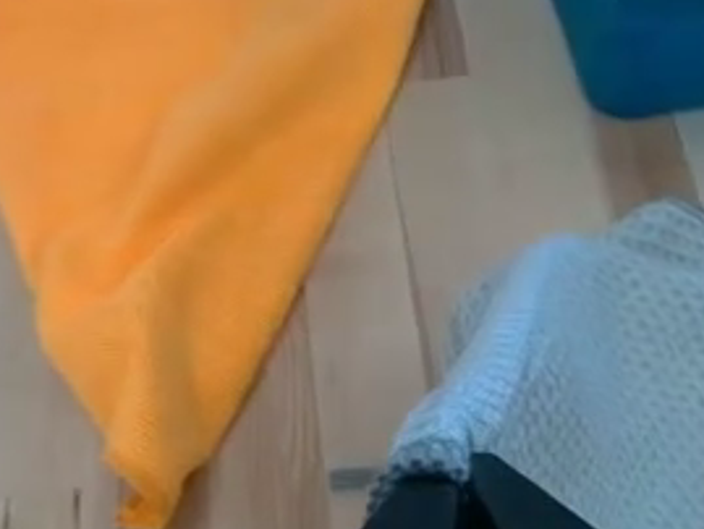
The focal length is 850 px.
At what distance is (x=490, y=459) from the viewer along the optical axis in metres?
0.101

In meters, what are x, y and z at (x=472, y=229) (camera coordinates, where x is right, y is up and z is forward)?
(0.052, 0.015, 0.369)

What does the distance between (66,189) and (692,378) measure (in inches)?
10.76

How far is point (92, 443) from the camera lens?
1.064 ft

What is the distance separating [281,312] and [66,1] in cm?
20.1

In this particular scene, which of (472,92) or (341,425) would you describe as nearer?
(341,425)

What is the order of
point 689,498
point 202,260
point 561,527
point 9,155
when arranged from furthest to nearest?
point 9,155
point 202,260
point 689,498
point 561,527

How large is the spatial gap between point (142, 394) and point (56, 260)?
83 millimetres

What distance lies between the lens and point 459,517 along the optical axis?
3.30 inches

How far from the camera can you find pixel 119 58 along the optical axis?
41.4cm

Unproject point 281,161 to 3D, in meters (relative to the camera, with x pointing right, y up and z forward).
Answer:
(-0.031, 0.045, 0.385)

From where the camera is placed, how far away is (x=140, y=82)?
0.408m

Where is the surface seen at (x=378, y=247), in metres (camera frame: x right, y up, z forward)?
(0.011, 0.007, 0.365)

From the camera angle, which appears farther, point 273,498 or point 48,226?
point 48,226

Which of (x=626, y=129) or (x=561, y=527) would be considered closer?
(x=561, y=527)

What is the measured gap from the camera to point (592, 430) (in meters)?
0.293

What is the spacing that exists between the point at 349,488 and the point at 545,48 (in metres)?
0.235

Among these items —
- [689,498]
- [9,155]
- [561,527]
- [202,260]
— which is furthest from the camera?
[9,155]

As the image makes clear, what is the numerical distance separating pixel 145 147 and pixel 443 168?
13.5cm

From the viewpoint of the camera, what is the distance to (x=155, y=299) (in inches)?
12.65

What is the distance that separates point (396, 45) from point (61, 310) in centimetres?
19.8

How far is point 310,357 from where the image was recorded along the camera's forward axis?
0.341m

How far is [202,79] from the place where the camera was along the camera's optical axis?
1.346 feet
